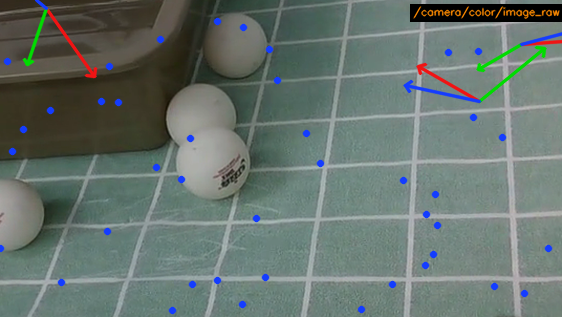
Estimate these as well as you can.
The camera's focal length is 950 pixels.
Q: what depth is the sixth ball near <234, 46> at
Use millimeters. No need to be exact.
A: 586 millimeters
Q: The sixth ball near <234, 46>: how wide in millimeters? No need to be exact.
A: 40 millimeters
